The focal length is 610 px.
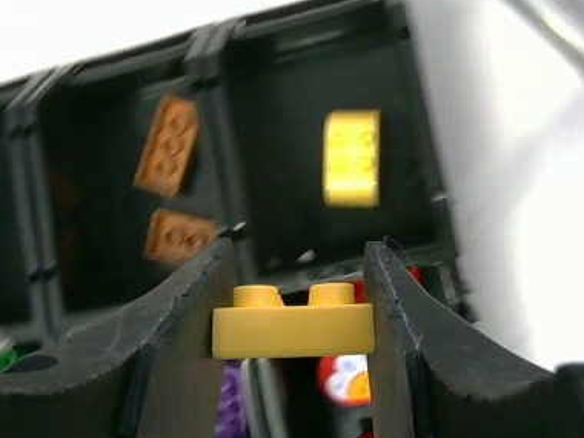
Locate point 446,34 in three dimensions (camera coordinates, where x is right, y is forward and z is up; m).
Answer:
(0.103, 0.389, 0.123)

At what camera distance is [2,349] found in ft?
1.209

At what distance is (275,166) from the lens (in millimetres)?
410

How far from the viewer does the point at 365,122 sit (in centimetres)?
38.0

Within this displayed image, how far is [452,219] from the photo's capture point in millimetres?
310

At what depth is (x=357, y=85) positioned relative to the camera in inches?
15.72

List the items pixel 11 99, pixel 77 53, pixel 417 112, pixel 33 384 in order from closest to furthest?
pixel 33 384
pixel 417 112
pixel 11 99
pixel 77 53

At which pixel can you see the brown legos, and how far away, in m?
(168,145), 0.420 m

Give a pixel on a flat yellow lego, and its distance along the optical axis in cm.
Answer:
[294,321], 12.0 cm

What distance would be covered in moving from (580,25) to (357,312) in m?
0.343

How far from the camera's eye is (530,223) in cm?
37.8

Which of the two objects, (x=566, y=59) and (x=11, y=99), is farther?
(x=11, y=99)

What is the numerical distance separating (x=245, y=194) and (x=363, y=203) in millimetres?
89

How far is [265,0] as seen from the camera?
417mm

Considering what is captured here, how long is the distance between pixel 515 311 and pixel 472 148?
0.108m

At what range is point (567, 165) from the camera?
372 millimetres

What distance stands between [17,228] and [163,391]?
412mm

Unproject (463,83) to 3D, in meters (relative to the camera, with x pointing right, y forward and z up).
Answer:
(0.113, 0.387, 0.089)

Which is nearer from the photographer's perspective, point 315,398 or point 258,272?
point 258,272
